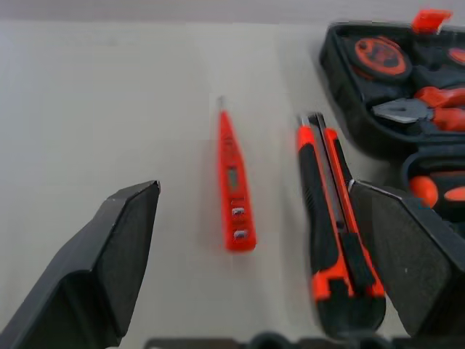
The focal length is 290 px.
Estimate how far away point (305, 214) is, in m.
0.16
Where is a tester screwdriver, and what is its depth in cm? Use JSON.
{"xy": [234, 190], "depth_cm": 16.2}
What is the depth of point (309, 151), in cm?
18.0
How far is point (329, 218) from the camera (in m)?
0.16
